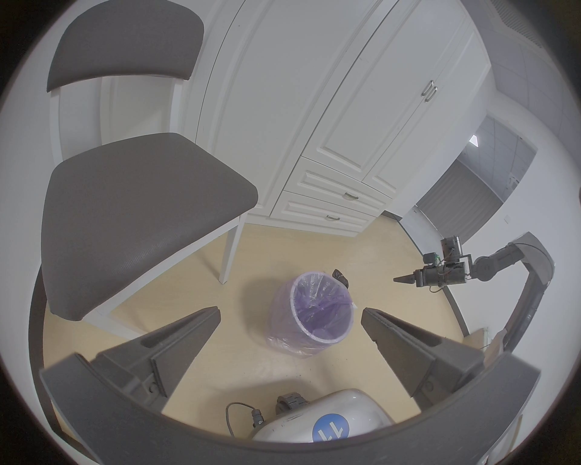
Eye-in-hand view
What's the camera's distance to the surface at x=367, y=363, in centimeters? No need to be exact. 57 cm
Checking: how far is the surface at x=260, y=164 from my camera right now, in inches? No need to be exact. 23 in
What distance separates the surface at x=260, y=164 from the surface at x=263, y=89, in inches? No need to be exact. 11 in
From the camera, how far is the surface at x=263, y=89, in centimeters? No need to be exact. 38 cm
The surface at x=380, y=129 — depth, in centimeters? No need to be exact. 56 cm
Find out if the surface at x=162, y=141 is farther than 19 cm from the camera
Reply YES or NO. YES
